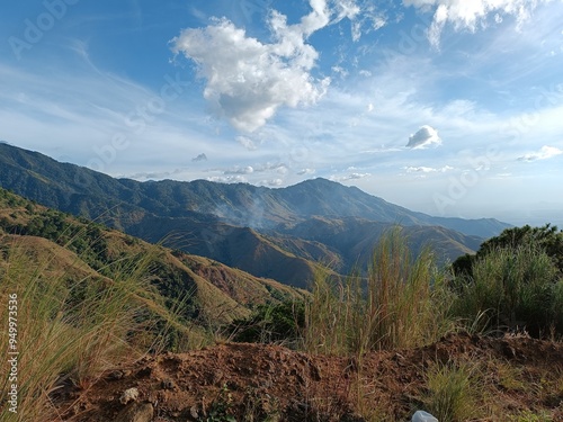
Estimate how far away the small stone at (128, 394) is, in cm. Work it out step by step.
Edge pixels: (119, 399), (139, 392)
Actual size ≈ 11.7 cm
Apparent size = √((139 − 119)² + (399 − 392)²) = 21 px
Focal length ≈ 360 px
Distance = focal length × actual size / apparent size = 360 × 11.7 / 21 = 200.6 cm
